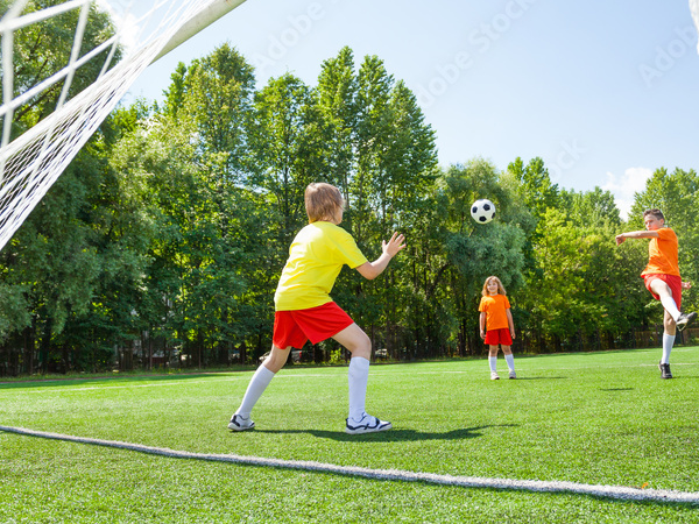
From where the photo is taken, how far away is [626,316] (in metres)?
41.3

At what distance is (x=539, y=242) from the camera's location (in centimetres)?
4154

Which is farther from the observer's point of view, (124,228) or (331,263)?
(124,228)

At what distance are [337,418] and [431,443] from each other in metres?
1.65

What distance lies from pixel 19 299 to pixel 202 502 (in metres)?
18.9

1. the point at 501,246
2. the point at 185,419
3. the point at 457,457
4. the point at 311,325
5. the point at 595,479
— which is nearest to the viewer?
the point at 595,479

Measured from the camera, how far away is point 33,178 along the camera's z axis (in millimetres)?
3018

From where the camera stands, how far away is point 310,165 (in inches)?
1230

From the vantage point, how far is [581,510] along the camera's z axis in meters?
2.04

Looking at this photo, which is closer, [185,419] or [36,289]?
[185,419]

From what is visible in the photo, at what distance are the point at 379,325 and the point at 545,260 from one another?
15.2 meters

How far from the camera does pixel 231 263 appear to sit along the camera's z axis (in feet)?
94.7

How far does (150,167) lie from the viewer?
2471cm

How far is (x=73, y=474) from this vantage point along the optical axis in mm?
3143

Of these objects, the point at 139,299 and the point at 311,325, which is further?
the point at 139,299

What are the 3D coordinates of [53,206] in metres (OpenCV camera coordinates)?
(-9.63, -1.83, 19.73)

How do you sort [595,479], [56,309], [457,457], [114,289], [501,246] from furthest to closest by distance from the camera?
[501,246]
[114,289]
[56,309]
[457,457]
[595,479]

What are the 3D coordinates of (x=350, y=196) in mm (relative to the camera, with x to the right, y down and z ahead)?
(85, -3640, 32110)

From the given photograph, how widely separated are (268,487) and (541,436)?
167 cm

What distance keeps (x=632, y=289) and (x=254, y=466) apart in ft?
143

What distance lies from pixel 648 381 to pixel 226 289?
23.1 metres

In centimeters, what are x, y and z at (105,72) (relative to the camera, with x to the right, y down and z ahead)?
(-127, -99, 311)

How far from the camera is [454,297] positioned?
34.8 metres
